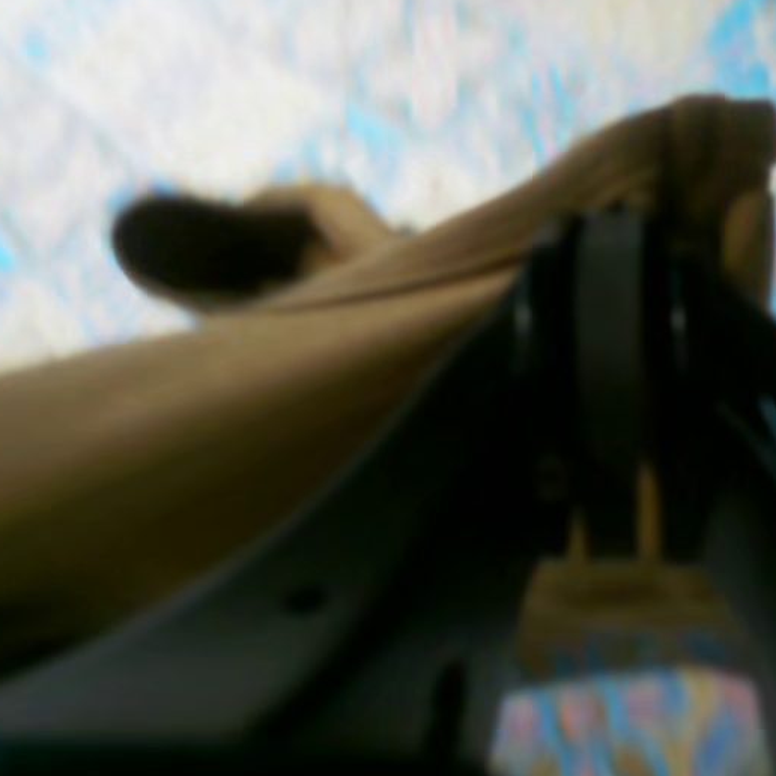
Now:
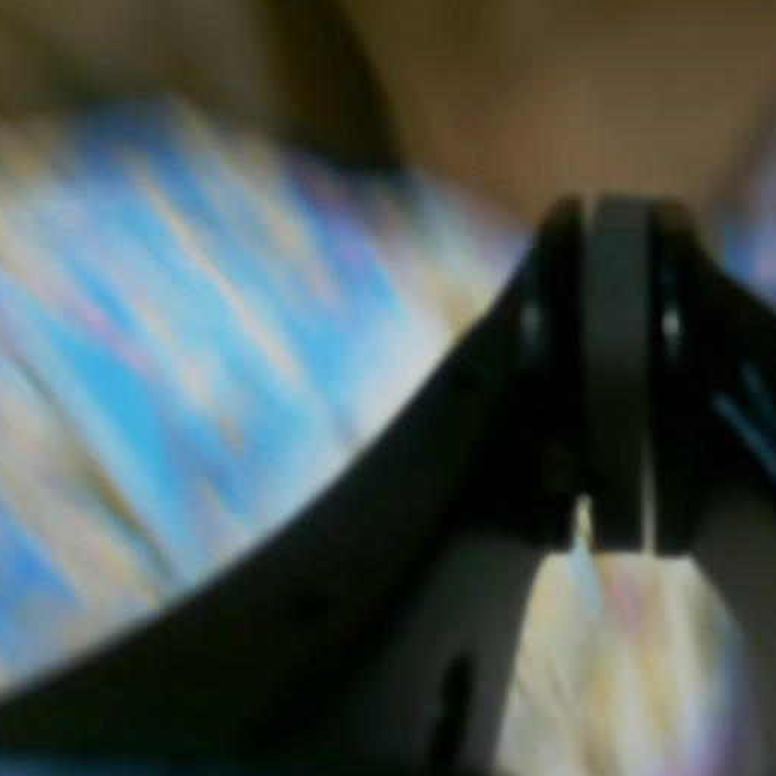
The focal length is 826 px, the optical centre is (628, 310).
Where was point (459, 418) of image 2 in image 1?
on the gripper
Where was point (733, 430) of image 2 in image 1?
on the gripper
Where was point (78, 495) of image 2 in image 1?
out of view
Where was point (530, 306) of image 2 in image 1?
on the gripper
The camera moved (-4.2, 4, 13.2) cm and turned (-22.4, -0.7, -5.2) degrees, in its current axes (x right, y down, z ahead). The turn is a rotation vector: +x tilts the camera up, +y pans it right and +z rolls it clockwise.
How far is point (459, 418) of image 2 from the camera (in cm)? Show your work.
Match in image 1: it moves with the camera, so can't triangulate
Depth ≈ 7.9 cm
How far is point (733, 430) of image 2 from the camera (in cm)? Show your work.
Match in image 1: it moves with the camera, so can't triangulate
Depth ≈ 8.4 cm
